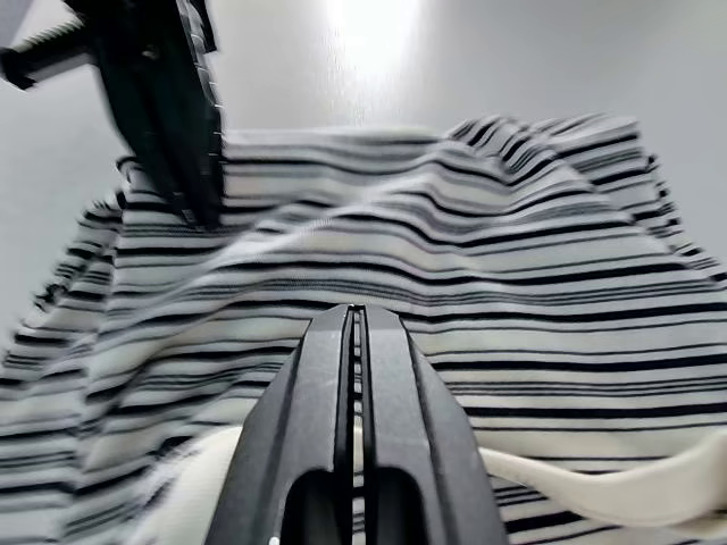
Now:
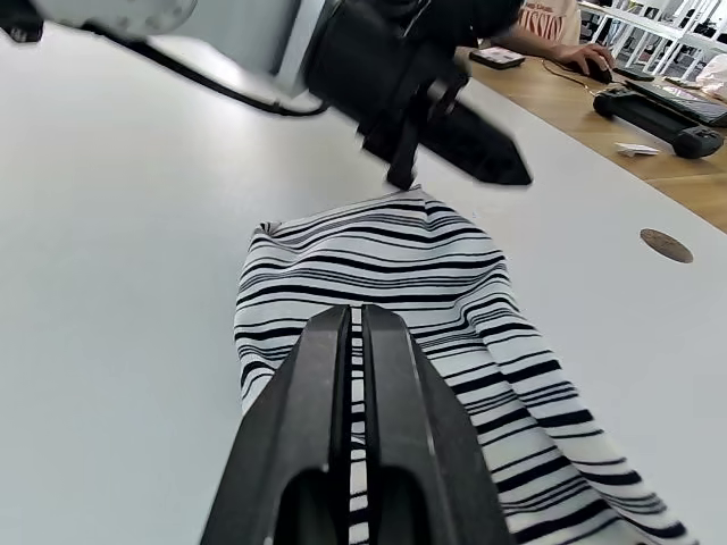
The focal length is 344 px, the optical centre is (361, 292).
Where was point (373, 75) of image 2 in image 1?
out of view
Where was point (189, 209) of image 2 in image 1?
[285, 99]
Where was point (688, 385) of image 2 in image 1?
out of view
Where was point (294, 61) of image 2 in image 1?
out of view
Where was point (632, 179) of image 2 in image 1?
out of view
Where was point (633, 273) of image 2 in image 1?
out of view
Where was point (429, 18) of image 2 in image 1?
out of view
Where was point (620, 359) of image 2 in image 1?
out of view
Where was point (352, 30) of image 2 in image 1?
out of view
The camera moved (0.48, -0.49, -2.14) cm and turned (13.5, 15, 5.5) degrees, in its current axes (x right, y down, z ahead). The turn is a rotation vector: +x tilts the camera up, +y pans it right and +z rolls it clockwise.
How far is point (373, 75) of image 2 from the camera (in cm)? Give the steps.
Same point in image 1: out of view, so can't triangulate
Depth by eye: about 17.0 cm
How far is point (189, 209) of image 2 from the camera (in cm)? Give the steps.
Same point in image 1: (285, 99)
Lens distortion: small
Corrected for the turn = (285, 99) rotated by (-13.5, -15, -5.5) degrees = (180, 194)
Shift in y = 194 - 209 = -15 px
Pixels from centre = 194 - 292 = -98 px
Depth = (focal length * move down - pixels from centre * move ahead) / shift = (344 * (-0.49) - (-98) * (-2.14)) / (-15) = (-168.56 - 209.72) / (-15) = -378.28 / (-15) = 25.2 cm
